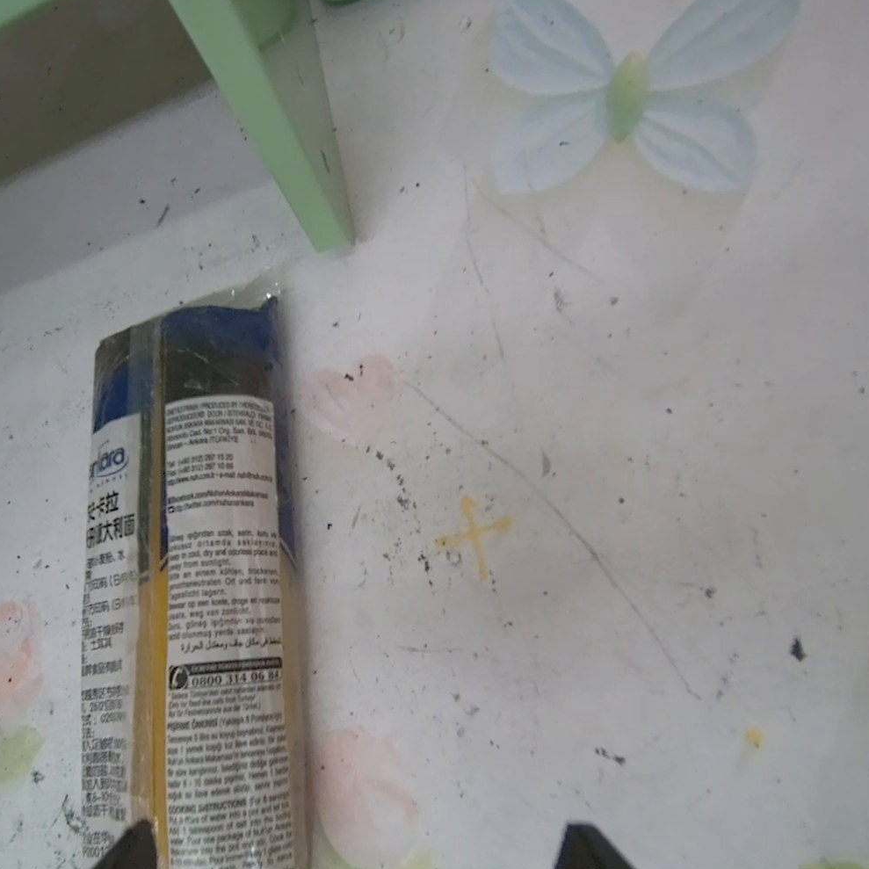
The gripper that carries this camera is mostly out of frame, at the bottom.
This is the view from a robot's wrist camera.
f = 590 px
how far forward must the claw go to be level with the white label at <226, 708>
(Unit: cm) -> About 7.2 cm
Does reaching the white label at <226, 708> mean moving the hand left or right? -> Left
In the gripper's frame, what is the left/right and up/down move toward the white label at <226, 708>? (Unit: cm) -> Left: 4.2 cm, then down: 4.0 cm
